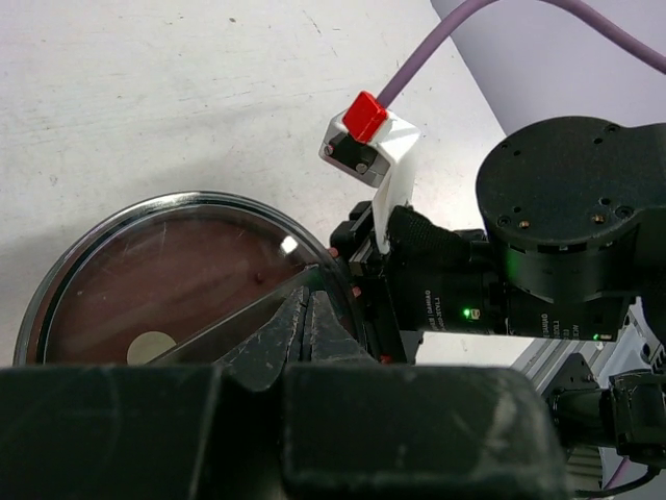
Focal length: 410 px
farther target (the spot at (51,345), the spot at (245,149)) = The spot at (245,149).
the spot at (441,149) range from camera = 0.54 m.
less depth (the spot at (198,50) vs the spot at (529,282)) = The spot at (529,282).
estimated depth of the spot at (285,132) = 0.41 m.
